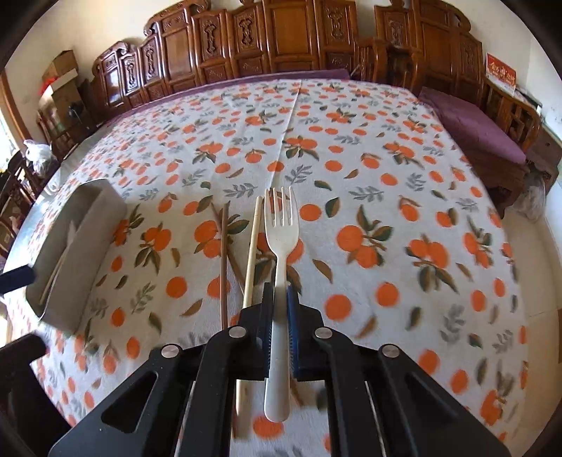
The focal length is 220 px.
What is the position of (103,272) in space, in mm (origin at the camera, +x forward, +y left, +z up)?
(193, 211, -43)

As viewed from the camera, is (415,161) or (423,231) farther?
(415,161)

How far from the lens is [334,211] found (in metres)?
0.20

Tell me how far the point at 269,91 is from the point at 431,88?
98.6cm

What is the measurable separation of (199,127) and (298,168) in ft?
0.80

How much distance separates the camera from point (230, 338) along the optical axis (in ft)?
0.24

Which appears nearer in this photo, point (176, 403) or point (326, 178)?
point (176, 403)

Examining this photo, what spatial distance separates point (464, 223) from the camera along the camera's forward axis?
173 millimetres

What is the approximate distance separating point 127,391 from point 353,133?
1.141ft

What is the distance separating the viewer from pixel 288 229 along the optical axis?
160 mm

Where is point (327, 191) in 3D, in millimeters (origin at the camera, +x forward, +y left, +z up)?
(216, -49, 47)

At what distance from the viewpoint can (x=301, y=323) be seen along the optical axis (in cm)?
8.7

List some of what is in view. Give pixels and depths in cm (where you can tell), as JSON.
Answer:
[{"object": "purple-cushioned bench", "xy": [477, 129]}, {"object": "white plastic fork", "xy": [279, 246], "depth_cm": 15.0}, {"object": "grey tray", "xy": [87, 229]}, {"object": "pale chopstick", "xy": [253, 242], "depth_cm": 18.7}]

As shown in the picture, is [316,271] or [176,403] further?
[316,271]

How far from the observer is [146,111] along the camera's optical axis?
546 millimetres

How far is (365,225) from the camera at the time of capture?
0.616 feet

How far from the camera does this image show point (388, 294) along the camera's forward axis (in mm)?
150

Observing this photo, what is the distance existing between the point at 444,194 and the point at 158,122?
605mm
